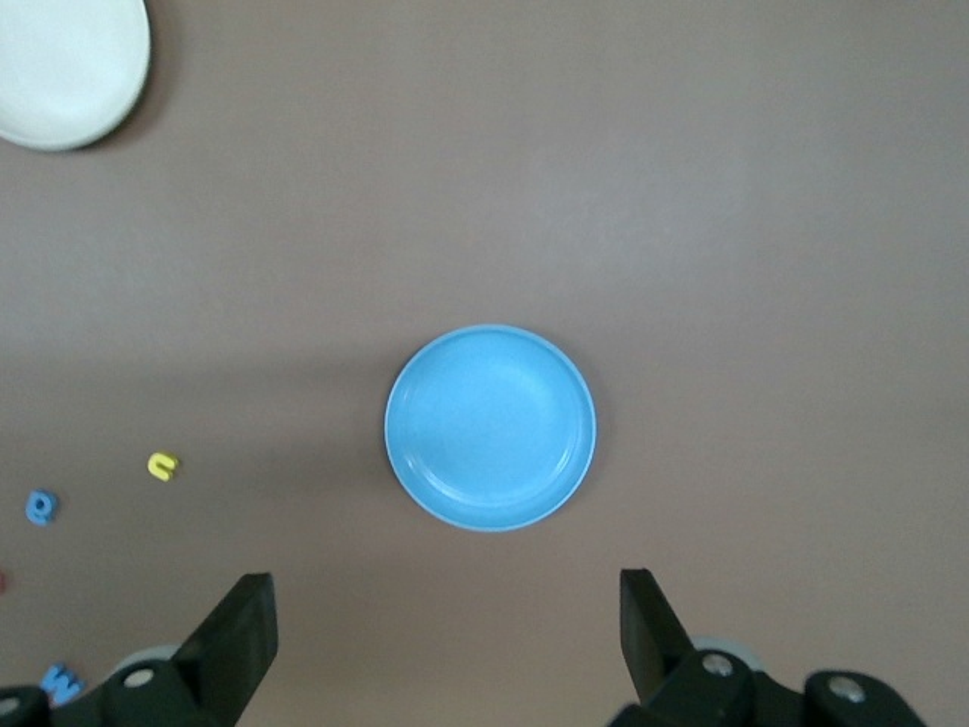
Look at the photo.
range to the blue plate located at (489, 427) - 57cm
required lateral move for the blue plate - right
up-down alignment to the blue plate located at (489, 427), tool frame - 5cm down
